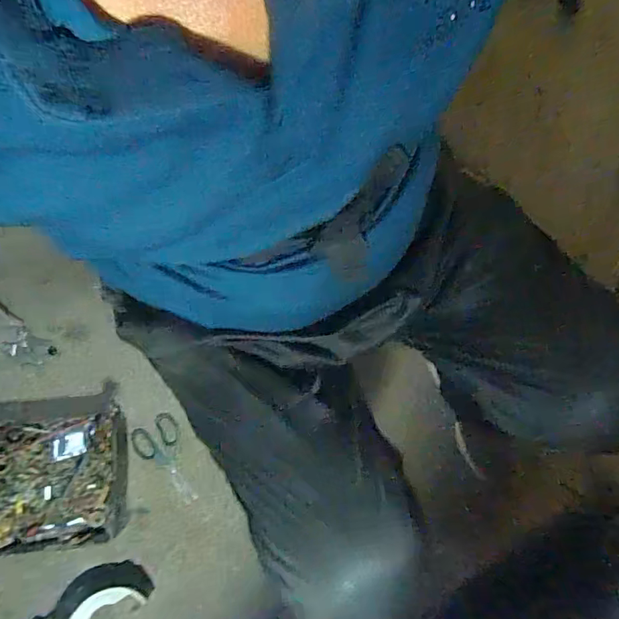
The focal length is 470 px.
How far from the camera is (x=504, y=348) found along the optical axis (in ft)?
1.405

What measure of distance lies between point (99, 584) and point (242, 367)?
20.2 cm

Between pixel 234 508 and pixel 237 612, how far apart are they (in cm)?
16.7

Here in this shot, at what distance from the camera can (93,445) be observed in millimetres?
817

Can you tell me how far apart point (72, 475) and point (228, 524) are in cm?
28.3

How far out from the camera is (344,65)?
0.234 m

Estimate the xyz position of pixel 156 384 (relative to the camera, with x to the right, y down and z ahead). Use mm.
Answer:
(-289, 142, 893)

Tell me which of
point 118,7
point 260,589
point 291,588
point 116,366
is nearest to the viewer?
point 118,7

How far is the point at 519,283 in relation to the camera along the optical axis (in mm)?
404

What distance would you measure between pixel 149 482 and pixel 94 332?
0.302 metres

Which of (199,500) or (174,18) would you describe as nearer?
(174,18)

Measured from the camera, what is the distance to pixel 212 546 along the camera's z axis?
81.7 cm

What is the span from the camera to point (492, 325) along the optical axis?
0.430 meters

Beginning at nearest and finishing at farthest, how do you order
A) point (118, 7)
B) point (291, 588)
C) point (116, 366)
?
point (118, 7), point (291, 588), point (116, 366)

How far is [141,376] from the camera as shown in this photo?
2.936 ft

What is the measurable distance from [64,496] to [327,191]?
0.781 m

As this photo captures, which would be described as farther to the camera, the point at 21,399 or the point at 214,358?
the point at 21,399

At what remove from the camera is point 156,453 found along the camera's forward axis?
856 mm

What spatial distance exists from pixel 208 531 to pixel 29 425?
0.368 m

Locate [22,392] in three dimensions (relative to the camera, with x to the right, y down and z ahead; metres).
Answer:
(-0.519, 0.150, 0.857)

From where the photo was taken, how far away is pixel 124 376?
0.892 metres

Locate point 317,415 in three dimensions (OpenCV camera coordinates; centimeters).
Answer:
(0.8, 9.8, 43.6)

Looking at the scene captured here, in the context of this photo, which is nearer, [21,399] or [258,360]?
[258,360]
